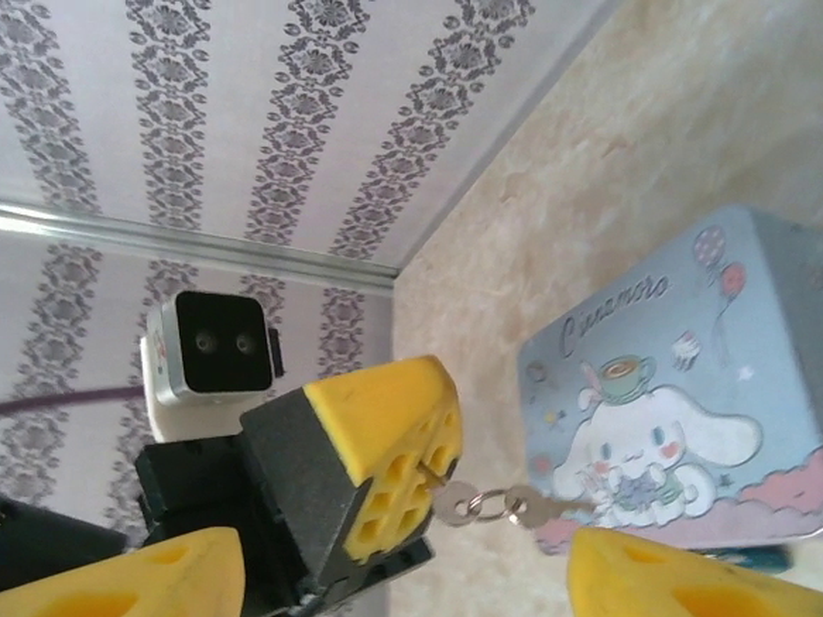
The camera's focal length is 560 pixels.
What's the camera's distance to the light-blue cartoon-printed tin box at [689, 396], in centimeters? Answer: around 22.8 centimetres
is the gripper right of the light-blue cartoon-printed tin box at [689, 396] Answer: no
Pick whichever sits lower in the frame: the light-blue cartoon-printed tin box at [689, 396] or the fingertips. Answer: the fingertips
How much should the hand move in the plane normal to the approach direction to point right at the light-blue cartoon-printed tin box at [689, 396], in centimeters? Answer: right: 11.8 centimetres, down: 4.6 centimetres
